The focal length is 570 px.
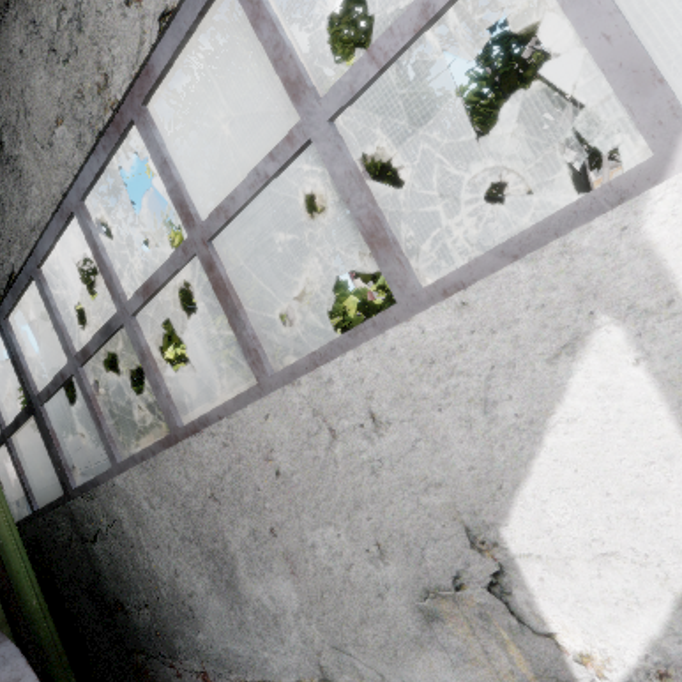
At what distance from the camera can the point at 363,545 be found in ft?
12.0

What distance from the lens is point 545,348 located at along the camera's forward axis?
269 centimetres

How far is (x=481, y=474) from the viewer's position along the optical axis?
3035 mm

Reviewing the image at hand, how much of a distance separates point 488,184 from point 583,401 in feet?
22.4

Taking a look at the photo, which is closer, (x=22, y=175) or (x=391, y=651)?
(x=391, y=651)

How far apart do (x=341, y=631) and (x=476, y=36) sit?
26.4 feet

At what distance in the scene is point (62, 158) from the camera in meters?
4.74

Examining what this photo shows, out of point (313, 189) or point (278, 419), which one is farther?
point (313, 189)

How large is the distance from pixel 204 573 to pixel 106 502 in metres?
1.57

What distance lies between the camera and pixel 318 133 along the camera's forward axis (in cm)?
315

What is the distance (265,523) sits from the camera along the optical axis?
13.8 feet

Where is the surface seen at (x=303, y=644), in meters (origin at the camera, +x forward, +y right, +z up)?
(4.27, -0.31, -2.25)

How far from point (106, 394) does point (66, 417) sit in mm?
2035

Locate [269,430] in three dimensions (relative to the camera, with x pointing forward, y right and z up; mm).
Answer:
(3935, -518, -621)

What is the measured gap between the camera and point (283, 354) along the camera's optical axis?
2049 cm

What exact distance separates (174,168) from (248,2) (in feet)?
4.14

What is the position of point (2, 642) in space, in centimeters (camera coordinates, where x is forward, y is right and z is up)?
(376, -238, -212)

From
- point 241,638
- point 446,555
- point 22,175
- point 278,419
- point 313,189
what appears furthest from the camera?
point 313,189

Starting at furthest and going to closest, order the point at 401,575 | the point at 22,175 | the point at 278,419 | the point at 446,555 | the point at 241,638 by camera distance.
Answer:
1. the point at 22,175
2. the point at 241,638
3. the point at 278,419
4. the point at 401,575
5. the point at 446,555

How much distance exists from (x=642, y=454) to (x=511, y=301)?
82 centimetres

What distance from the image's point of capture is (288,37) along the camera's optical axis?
3187 millimetres

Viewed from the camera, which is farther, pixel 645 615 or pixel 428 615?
pixel 428 615

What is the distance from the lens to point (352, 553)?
373 centimetres
